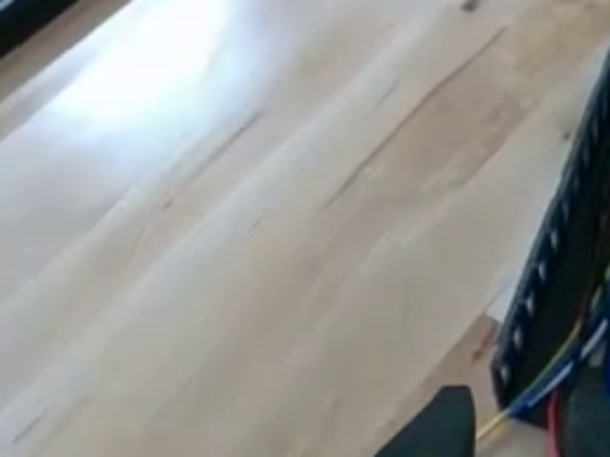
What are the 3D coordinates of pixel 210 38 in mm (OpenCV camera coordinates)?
(-47, -99, 427)

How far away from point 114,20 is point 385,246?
0.229 m

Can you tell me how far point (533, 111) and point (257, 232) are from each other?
0.441ft

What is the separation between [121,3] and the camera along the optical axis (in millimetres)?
465

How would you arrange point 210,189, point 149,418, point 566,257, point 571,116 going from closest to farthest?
point 566,257 → point 149,418 → point 571,116 → point 210,189

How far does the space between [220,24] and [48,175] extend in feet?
0.391

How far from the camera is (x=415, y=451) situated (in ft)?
0.263

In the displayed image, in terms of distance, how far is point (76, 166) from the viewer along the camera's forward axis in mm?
396

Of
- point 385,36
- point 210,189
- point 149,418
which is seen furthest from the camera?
point 385,36

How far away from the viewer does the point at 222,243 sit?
0.343 meters

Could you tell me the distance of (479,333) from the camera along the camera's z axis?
28.4 cm

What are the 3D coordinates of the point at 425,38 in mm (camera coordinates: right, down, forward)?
(61, -94, 385)

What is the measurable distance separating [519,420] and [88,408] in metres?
0.168

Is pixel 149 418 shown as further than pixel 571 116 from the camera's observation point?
No

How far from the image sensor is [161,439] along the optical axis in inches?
11.66

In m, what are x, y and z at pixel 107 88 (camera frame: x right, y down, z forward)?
(-0.099, -0.071, 0.424)

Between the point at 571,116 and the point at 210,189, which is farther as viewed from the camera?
the point at 210,189

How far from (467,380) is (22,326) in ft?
0.631

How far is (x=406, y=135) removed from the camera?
0.352m

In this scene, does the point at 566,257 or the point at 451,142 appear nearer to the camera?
the point at 566,257

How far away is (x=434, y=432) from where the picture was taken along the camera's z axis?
0.281 feet

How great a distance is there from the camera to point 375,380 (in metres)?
0.285

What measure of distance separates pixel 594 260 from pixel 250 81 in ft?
0.664
